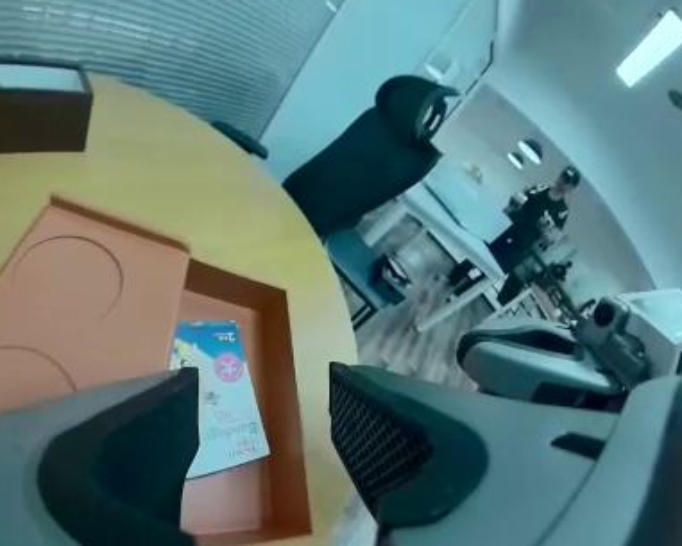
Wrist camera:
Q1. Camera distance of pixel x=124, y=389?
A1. 6.1 cm

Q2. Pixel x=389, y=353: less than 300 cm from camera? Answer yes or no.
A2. Yes

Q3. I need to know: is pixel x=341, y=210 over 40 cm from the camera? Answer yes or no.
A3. Yes

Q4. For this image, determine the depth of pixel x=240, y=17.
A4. 57.1 cm

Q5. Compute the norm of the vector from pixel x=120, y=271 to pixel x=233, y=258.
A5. 19.5 cm

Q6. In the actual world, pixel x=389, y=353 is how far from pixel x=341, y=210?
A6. 137.8 cm

